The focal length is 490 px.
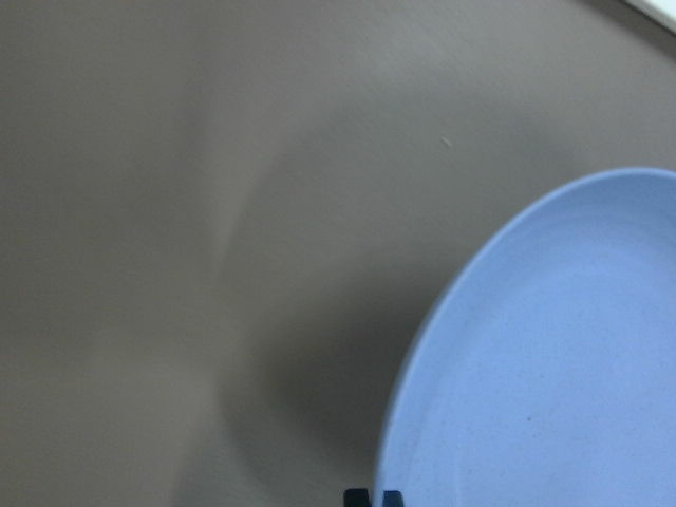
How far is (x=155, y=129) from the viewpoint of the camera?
7.43 inches

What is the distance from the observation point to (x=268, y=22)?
205 millimetres

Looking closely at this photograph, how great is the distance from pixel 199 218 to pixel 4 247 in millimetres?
67

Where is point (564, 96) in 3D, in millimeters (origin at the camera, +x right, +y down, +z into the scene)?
(122, -86, 265)

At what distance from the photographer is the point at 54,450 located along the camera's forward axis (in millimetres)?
179

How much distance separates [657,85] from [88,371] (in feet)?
1.106

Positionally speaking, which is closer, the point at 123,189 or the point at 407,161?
the point at 123,189

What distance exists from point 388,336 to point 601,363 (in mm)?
89

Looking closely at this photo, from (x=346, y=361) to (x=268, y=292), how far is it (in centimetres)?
4.9

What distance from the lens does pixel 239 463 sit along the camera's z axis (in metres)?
0.204

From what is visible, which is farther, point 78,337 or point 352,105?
point 352,105

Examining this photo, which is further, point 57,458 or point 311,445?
point 311,445

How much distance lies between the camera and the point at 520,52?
0.831 ft

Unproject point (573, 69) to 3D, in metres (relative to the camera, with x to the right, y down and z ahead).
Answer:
(0.128, -0.102, 0.267)

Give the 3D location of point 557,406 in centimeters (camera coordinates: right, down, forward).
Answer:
(8.7, 6.0, 19.5)

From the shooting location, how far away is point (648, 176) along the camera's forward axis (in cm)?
18.4

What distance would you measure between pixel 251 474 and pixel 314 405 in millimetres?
38

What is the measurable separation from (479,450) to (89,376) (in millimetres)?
147

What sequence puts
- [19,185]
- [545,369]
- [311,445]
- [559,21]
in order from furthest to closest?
[559,21]
[311,445]
[545,369]
[19,185]

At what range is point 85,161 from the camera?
18.0 cm

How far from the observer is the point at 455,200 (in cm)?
24.1

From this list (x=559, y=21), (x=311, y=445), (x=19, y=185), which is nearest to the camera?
(x=19, y=185)

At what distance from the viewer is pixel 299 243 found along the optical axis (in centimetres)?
21.1
